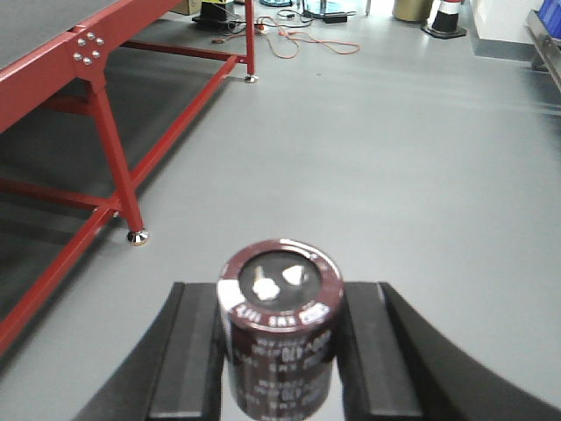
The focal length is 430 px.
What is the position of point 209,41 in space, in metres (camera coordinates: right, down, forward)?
(-0.464, -1.010, 2.846)

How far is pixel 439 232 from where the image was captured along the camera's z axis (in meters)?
1.60

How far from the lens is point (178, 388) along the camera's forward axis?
8.6 centimetres

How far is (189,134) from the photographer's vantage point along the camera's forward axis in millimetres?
2062

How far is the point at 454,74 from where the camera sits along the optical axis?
2567mm

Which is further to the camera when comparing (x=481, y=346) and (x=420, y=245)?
(x=420, y=245)

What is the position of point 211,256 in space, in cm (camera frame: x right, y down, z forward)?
(-23.7, 21.1, 150.6)

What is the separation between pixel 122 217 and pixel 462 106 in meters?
1.77

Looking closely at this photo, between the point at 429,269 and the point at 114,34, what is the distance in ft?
4.05

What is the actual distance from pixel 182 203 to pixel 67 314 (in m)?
0.57

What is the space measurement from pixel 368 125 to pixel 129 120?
3.866 ft

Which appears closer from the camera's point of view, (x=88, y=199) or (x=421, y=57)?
(x=88, y=199)

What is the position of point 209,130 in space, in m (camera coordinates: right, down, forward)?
(-0.343, -0.318, 2.094)

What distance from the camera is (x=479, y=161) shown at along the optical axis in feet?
6.35

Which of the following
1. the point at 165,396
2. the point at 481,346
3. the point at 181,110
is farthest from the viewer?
the point at 181,110

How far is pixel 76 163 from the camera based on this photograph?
1.88 metres

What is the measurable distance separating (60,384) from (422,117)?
1.89 meters

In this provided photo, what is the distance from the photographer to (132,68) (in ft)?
8.41

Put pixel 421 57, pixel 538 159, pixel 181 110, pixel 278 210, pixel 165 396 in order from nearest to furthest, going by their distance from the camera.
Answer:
pixel 165 396 → pixel 278 210 → pixel 538 159 → pixel 181 110 → pixel 421 57

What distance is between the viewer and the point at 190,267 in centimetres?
147.0

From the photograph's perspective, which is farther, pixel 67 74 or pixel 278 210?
pixel 278 210

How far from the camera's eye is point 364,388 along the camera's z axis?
0.09 meters

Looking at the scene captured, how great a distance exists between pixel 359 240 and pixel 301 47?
1.68 m
